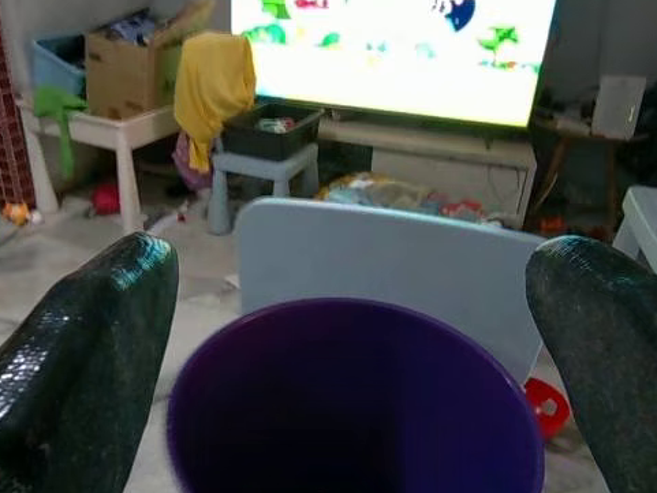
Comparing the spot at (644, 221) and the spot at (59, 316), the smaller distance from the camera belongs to the spot at (59, 316).
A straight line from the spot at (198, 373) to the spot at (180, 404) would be 3.6 centimetres long.
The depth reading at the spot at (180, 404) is 39.7 centimetres.
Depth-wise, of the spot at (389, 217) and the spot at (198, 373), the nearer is the spot at (198, 373).
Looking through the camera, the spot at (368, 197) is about 151.4 centimetres away.
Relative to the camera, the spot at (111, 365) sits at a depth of 7.0 centimetres.
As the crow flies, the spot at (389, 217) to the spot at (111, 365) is 53.8 centimetres.
